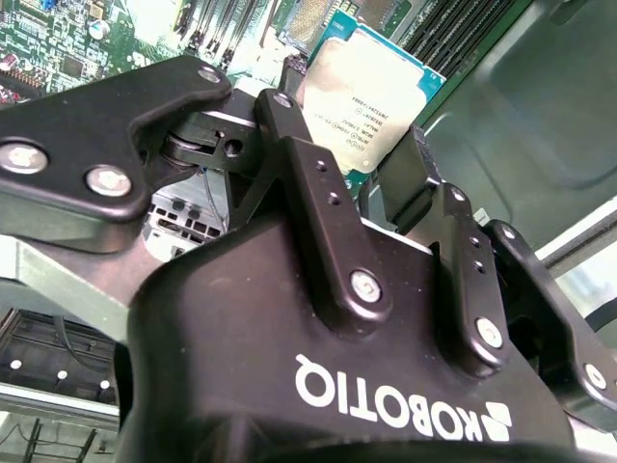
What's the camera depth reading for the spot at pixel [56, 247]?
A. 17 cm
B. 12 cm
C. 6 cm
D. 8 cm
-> C
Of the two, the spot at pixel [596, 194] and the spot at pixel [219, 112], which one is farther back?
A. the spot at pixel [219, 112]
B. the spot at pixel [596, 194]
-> B
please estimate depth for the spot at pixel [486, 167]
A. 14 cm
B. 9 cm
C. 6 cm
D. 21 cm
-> D
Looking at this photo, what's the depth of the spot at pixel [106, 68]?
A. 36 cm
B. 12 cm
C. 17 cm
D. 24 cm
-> D
